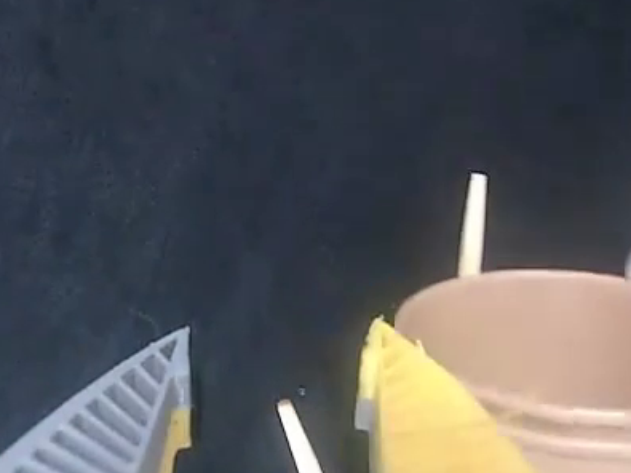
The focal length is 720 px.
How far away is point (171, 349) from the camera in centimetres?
12.9

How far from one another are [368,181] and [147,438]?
0.114 m

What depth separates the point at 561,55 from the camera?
203mm

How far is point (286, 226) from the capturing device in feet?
0.656

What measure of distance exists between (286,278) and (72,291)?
0.059 m

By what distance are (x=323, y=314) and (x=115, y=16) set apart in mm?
97

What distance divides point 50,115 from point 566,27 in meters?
0.141

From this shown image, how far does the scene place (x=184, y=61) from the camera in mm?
193

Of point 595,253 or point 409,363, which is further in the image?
point 595,253

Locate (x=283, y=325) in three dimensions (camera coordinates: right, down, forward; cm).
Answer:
(-0.9, 2.5, 20.2)

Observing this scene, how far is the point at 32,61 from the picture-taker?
0.620 feet

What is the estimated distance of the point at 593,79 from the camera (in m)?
0.204

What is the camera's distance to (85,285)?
0.195 metres

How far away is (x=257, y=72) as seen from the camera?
0.640ft

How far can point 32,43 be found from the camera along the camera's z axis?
0.189 meters

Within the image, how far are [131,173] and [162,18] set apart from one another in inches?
1.64

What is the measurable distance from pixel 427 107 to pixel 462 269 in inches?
1.79

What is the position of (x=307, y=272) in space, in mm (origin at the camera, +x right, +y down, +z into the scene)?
(-2, 10, 202)

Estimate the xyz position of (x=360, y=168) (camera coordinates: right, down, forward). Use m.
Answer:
(0.012, -0.019, 0.201)

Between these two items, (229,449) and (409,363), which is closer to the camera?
(409,363)
